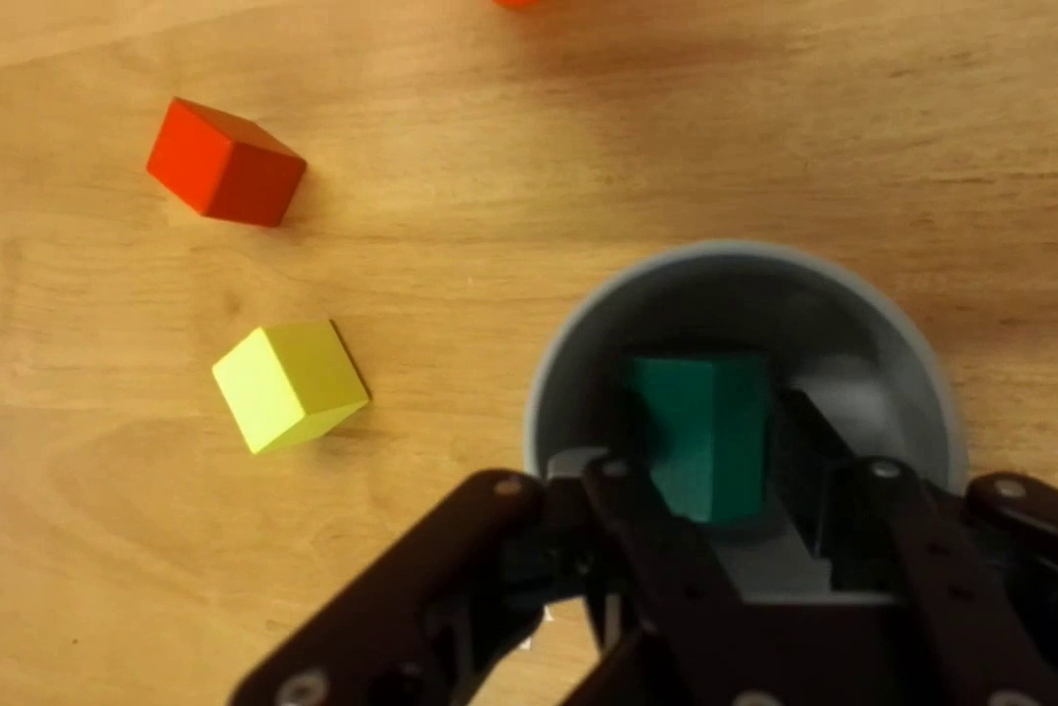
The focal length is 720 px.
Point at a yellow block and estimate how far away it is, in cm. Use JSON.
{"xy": [292, 387], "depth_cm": 23.1}
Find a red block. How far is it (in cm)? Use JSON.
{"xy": [225, 163], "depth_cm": 23.2}
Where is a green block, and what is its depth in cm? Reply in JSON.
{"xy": [697, 431], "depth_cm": 15.6}
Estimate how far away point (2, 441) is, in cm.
33.8
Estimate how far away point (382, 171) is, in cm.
24.7
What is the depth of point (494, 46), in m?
0.228
